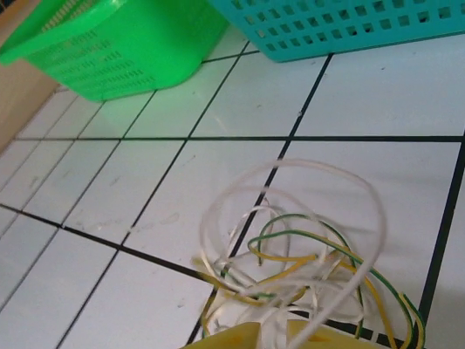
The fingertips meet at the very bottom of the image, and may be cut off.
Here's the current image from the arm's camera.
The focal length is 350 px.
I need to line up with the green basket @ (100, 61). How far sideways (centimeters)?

left by 15.8

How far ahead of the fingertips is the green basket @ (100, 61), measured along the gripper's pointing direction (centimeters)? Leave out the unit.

28.1

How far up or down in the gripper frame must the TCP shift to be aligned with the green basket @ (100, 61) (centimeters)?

up by 5.7

